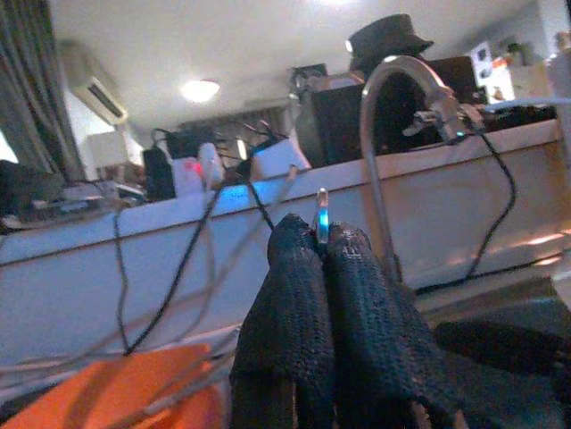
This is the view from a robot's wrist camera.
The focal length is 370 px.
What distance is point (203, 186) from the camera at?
21.9 inches.

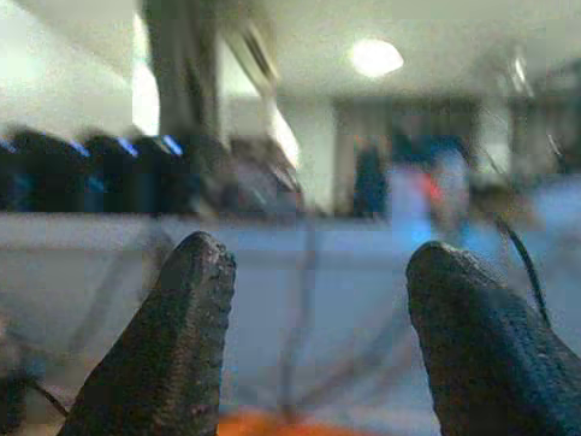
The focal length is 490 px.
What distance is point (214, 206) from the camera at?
18.8 inches.

